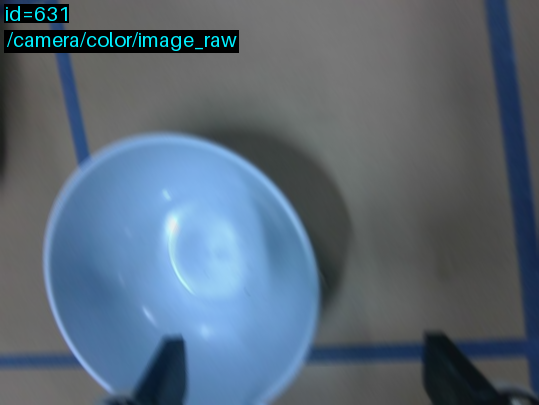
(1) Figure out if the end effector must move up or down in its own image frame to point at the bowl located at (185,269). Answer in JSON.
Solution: {"result": "up"}
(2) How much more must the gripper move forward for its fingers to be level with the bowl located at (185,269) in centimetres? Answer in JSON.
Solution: {"result_cm": 6.8}
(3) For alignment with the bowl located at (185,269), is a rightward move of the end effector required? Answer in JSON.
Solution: {"result": false}
